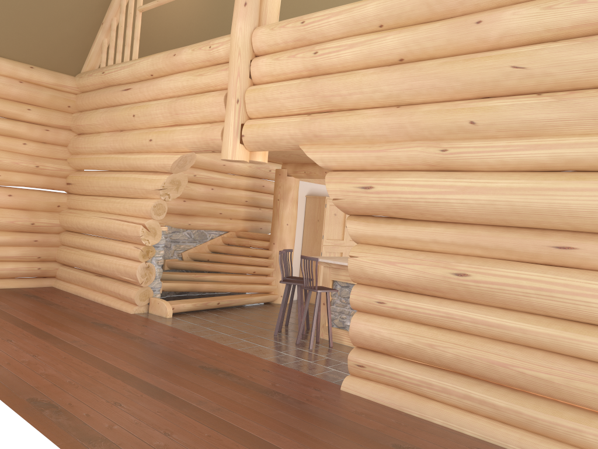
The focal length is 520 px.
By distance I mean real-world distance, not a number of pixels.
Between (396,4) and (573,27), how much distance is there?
74.2 inches

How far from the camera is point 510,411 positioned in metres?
4.62

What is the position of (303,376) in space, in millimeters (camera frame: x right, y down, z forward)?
(59, 1796, 6137)

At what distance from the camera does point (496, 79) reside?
4900 millimetres

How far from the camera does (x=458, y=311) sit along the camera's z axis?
501cm

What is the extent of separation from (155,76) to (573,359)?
7.69 m

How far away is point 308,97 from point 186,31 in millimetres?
6242

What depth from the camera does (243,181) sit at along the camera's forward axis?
11999mm

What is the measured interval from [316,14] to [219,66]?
6.35 ft

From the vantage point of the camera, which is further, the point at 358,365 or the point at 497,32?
the point at 358,365

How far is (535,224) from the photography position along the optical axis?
463 centimetres

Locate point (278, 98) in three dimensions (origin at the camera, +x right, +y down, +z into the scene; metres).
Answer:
(-0.26, -1.65, 6.79)

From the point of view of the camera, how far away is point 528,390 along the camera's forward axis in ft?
15.0

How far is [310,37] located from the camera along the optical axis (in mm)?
6592

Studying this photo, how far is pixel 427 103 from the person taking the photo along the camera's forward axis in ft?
18.0

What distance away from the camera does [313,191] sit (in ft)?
39.6

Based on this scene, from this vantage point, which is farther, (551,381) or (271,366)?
(271,366)

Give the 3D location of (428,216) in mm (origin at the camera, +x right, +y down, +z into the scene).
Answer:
(1336, -81, 5347)

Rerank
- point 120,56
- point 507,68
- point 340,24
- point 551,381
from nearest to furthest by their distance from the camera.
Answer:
1. point 551,381
2. point 507,68
3. point 340,24
4. point 120,56

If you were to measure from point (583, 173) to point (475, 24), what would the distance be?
5.96 ft

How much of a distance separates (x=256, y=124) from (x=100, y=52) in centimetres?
539

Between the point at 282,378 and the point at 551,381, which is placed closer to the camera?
the point at 551,381

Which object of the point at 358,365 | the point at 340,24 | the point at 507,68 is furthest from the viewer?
the point at 340,24
